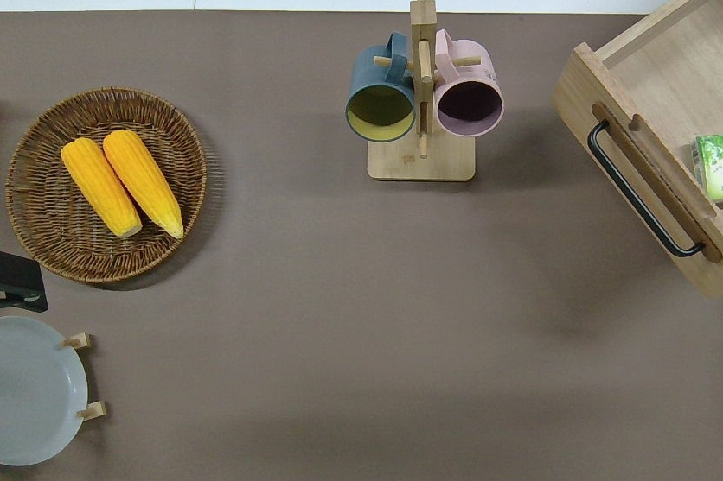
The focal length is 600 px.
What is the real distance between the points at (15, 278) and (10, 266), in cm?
1.0
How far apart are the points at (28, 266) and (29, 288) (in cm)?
2.0
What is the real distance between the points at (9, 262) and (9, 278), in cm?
1.4
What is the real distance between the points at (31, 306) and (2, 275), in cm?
7.2
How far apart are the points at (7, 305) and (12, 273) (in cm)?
4.1
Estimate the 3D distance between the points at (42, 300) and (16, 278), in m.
0.06
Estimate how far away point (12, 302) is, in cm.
46.8
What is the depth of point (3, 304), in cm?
46.6
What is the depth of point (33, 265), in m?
0.47
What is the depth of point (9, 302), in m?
0.47
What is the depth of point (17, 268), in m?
0.45
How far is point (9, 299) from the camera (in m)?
0.47
